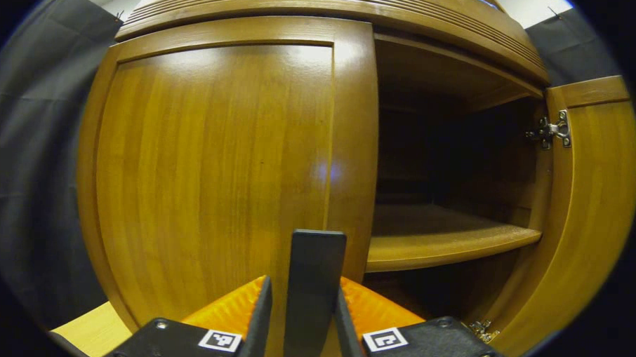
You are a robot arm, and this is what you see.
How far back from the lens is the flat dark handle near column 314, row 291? Around 115 millimetres.
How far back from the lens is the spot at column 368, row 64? Around 146 millimetres.
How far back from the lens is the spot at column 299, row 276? Around 115 millimetres.
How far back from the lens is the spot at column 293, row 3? Around 138 millimetres.
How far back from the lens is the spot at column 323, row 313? Around 115 millimetres.
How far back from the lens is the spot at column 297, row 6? Around 139 millimetres.
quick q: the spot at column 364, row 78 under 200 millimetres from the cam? Yes.
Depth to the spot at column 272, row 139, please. Around 147 millimetres.
